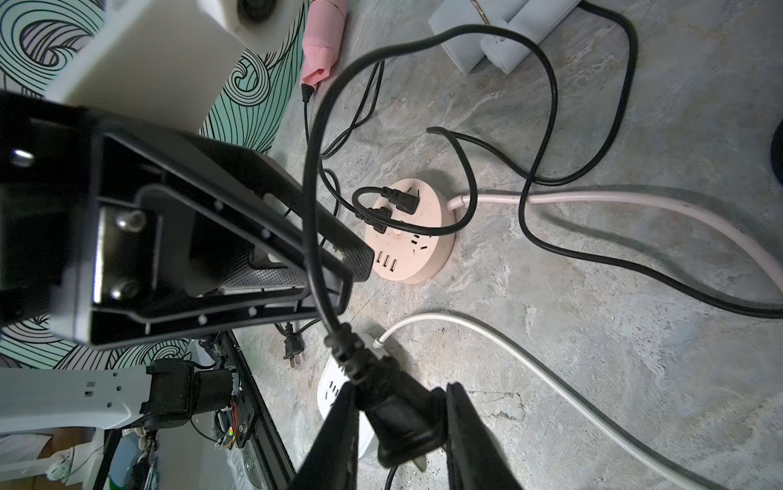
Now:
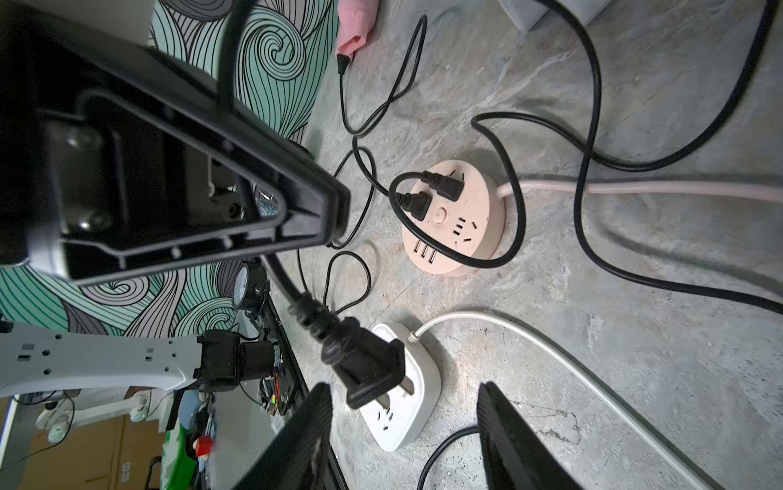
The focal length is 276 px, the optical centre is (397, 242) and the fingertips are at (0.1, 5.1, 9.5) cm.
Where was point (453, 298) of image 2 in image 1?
[414, 304]
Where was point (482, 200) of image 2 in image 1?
[435, 212]
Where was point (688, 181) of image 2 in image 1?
[589, 191]
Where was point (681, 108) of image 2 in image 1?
[581, 136]
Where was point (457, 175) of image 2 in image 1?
[413, 191]
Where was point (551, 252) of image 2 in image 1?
[494, 255]
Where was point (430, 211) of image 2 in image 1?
[390, 224]
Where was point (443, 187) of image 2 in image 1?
[401, 202]
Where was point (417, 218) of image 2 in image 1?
[379, 231]
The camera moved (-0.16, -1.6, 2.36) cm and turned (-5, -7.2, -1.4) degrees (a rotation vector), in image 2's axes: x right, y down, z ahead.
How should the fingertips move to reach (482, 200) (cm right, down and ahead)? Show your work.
In image 1: (435, 212)
Lens distortion: small, but non-square pixels can throw off triangulation
Depth by eye ≈ 24.3 cm
Right of the camera ≈ 7.5 cm
Down from the camera ≈ -3.4 cm
Offset = (right, down, depth) - fingertips = (7.5, -3.4, 24.3) - (0.1, 5.1, 9.5) = (7.4, -8.5, 14.8) cm
Between the fingers? no
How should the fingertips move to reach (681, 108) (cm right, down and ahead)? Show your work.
In image 1: (581, 136)
Lens distortion: small, but non-square pixels can throw off triangulation
Depth by eye ≈ 18.2 cm
Right of the camera ≈ 18.8 cm
Down from the camera ≈ -8.3 cm
Offset = (right, down, depth) - fingertips = (18.8, -8.3, 18.2) - (0.1, 5.1, 9.5) = (18.7, -13.4, 8.7) cm
Between the fingers? no
